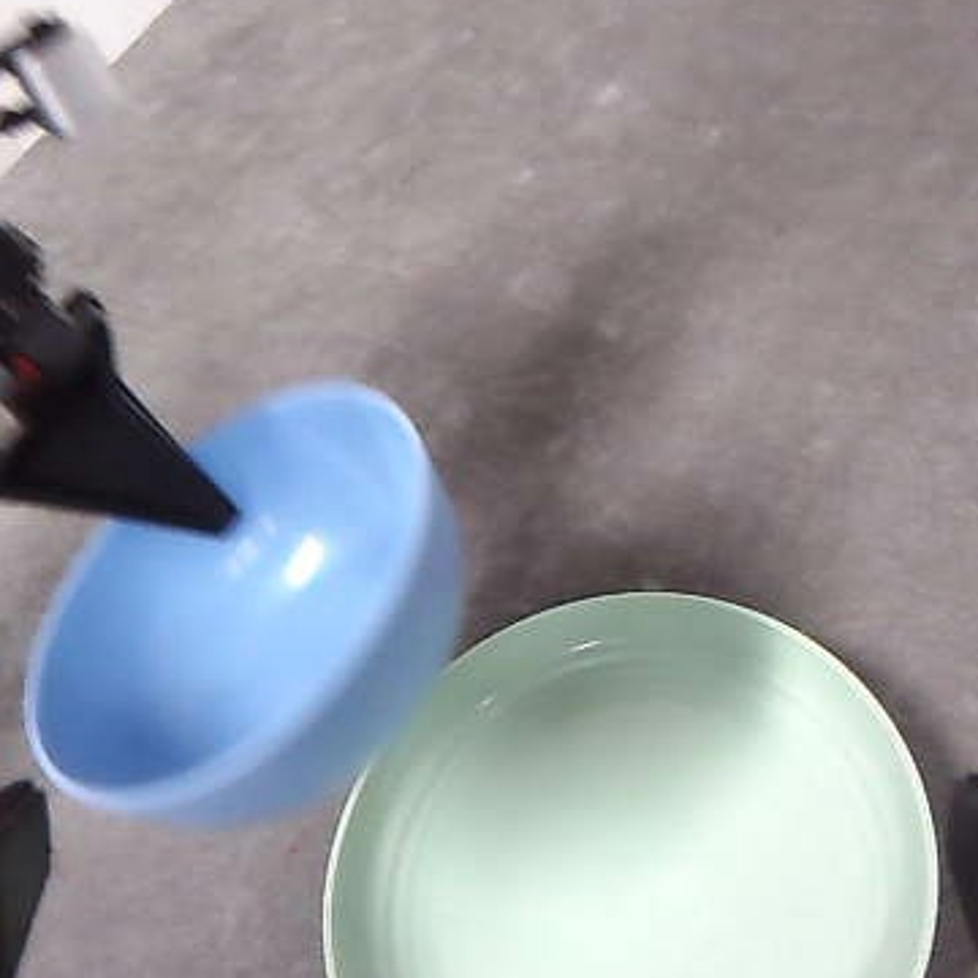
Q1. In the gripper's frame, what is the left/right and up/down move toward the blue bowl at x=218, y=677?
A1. left 95 millimetres, down 127 millimetres

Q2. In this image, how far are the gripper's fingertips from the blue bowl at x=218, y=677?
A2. 308 millimetres

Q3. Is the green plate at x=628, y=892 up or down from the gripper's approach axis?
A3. down

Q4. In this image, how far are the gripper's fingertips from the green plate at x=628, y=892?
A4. 297 millimetres

